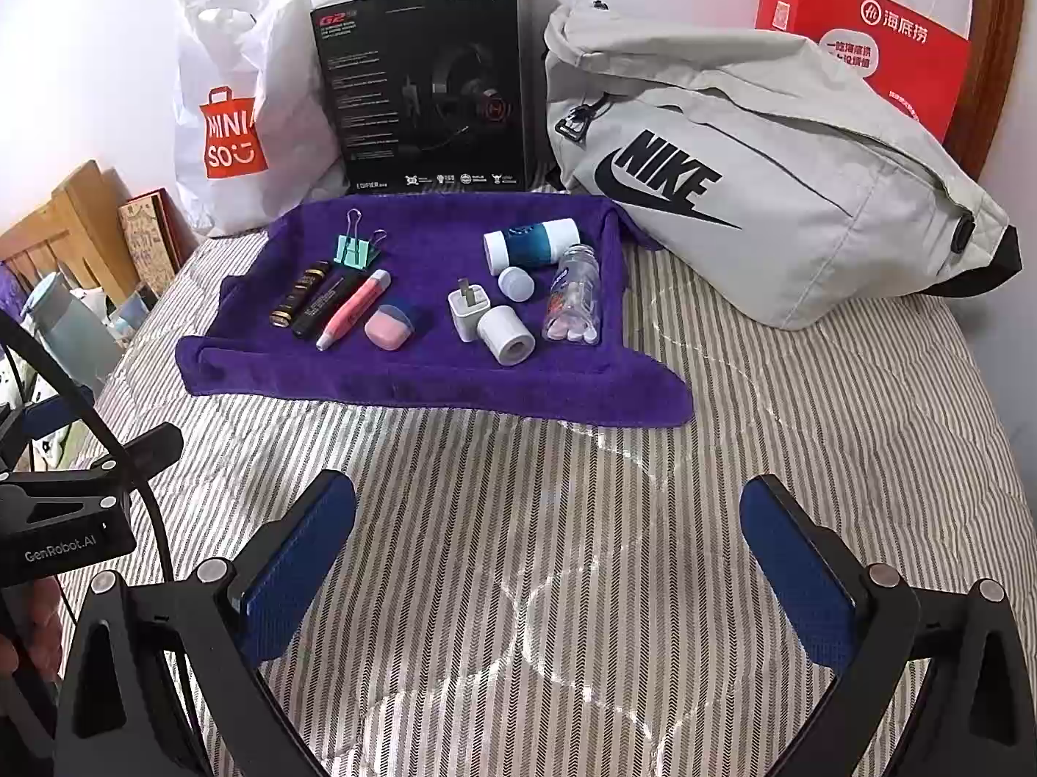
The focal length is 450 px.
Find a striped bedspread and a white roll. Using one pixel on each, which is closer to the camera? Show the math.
Striped bedspread: at (545, 609), depth ≈ 21.0 cm
White roll: at (504, 334), depth ≈ 29.7 cm
Depths: 21.0 < 29.7
Closer: striped bedspread
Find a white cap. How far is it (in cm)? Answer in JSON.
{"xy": [517, 285], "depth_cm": 33.7}
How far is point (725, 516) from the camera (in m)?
0.239
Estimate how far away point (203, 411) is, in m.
0.294
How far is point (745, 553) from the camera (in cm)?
22.3
